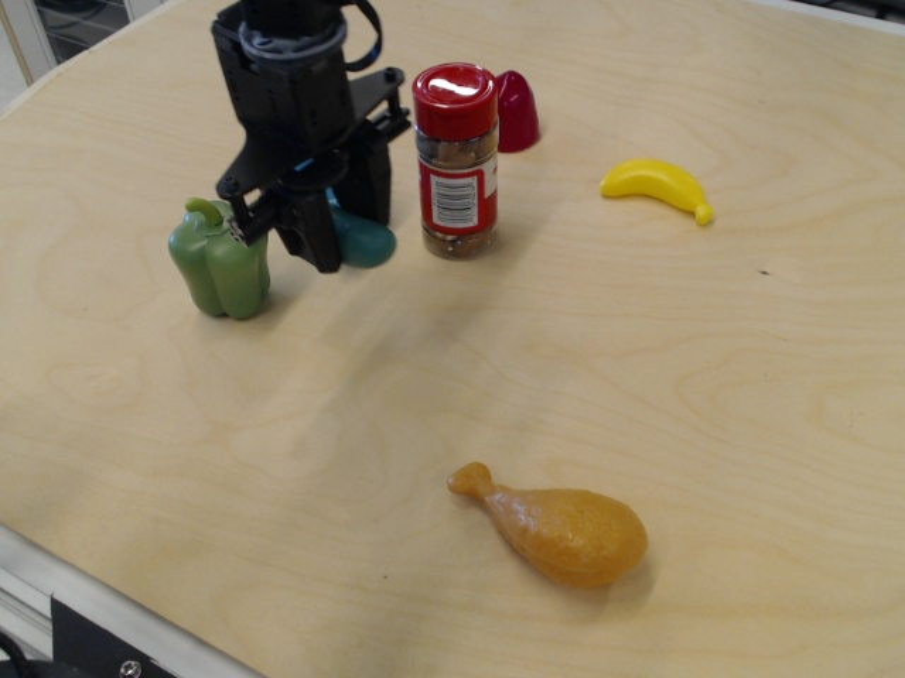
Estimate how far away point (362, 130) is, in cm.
37.2
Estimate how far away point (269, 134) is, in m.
0.355
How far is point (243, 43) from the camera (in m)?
0.317
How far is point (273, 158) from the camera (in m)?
0.344
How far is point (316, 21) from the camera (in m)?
0.307
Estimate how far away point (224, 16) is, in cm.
33.4
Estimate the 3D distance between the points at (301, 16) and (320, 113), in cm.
4.3
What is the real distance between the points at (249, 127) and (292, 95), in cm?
4.1
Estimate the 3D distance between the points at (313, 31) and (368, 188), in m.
0.092
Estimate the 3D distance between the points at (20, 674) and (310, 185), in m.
0.207
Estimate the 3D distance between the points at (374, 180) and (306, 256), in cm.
4.9
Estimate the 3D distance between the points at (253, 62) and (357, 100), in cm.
5.2
